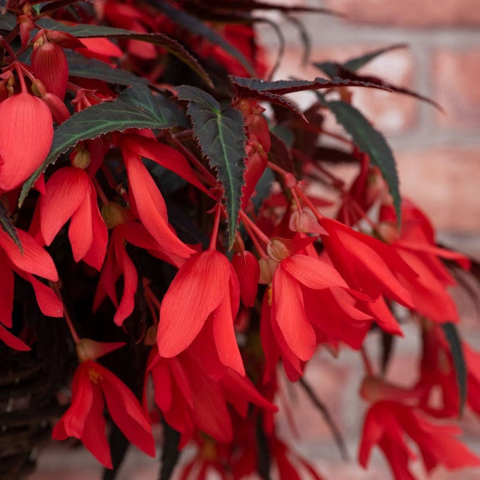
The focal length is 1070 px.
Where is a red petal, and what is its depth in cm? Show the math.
Pixel: (152, 206)
Edge pixels: (124, 149), (183, 257)
Span in the image = √((183 − 124)² + (257 − 149)²) = 123 px
Real span ≈ 4.6 cm
Distance from the camera = focal length × real span ÷ span in the image = 1070 × 4.6 ÷ 123 = 40.0 cm
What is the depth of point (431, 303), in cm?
52.4
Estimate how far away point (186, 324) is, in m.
0.395
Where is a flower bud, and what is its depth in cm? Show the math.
Pixel: (51, 67)
Edge pixels: (43, 43), (62, 99)
Span in the image = √((62 − 43)² + (99 − 43)²) = 59 px
Real span ≈ 2.2 cm
Distance from the camera = focal length × real span ÷ span in the image = 1070 × 2.2 ÷ 59 = 39.9 cm
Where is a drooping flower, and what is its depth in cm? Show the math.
Pixel: (306, 311)
Edge pixels: (295, 379), (311, 239)
Span in the image = √((311 − 295)² + (379 − 239)²) = 141 px
Real span ≈ 5.4 cm
Distance from the camera = focal length × real span ÷ span in the image = 1070 × 5.4 ÷ 141 = 41.0 cm
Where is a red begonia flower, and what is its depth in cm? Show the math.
Pixel: (201, 396)
Edge pixels: (147, 373), (275, 411)
Span in the image = √((275 − 147)² + (411 − 373)²) = 134 px
Real span ≈ 5.6 cm
Distance from the camera = focal length × real span ÷ span in the image = 1070 × 5.6 ÷ 134 = 44.7 cm
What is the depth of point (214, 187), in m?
0.428
